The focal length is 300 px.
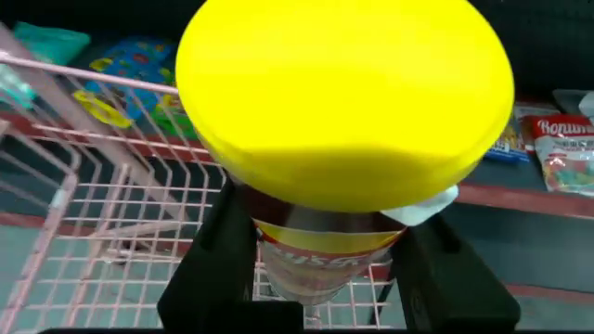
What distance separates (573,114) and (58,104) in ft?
2.863

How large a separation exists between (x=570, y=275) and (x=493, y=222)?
25.8 cm

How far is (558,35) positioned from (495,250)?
0.608 m

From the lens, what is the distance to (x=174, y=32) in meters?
0.657

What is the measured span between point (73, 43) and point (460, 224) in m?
1.106

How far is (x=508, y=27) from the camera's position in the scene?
604mm

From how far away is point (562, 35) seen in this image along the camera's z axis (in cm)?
61.7

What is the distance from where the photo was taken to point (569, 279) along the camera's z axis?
35.87 inches

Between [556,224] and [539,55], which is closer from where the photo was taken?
[539,55]

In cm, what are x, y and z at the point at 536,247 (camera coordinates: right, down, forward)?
(75.3, 23.1, 94.6)

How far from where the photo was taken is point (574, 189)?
55.6 centimetres

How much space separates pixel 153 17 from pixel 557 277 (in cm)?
129.8

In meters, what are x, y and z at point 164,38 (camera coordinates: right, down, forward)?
(-0.298, -0.303, 0.666)

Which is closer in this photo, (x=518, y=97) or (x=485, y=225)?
(x=518, y=97)

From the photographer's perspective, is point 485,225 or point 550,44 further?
point 485,225

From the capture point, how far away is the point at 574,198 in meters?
0.560

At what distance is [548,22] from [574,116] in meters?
0.196

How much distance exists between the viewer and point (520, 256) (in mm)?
925

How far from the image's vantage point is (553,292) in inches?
36.08

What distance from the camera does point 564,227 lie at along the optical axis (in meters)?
0.995

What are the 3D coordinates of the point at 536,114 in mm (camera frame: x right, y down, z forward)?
(503, -126, 630)
